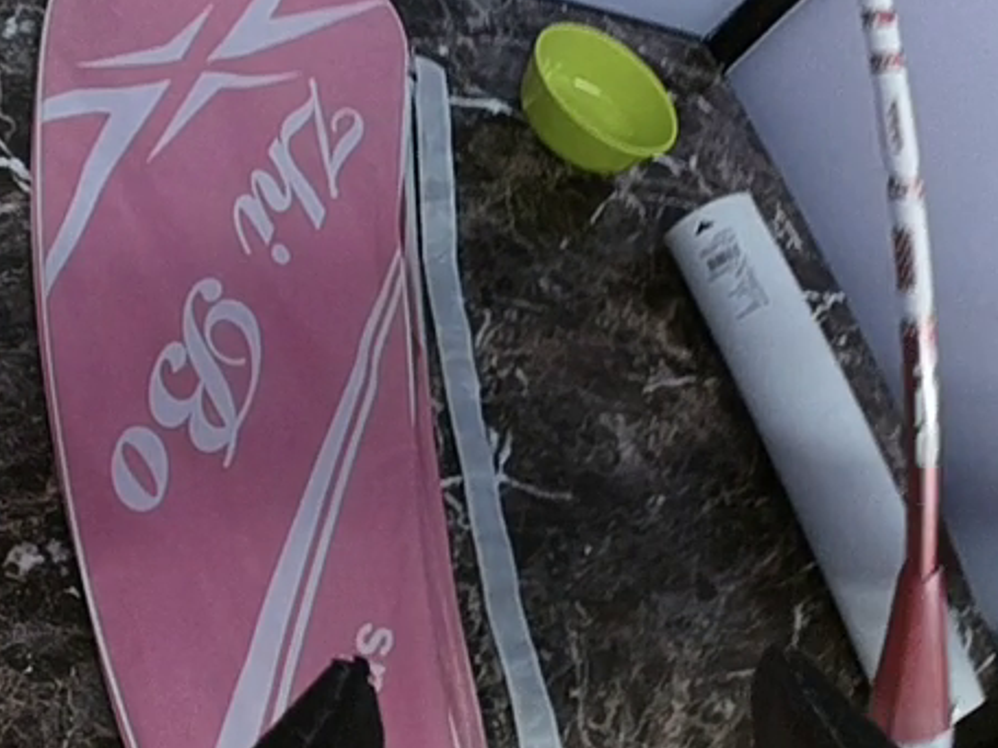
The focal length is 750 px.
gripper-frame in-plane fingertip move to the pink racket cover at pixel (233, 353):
13.7 centimetres to the left / 5.5 centimetres down
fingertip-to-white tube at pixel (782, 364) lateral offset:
13.4 centimetres to the right
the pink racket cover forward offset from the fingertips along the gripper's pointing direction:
19.6 centimetres
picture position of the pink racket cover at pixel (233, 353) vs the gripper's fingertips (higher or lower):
higher
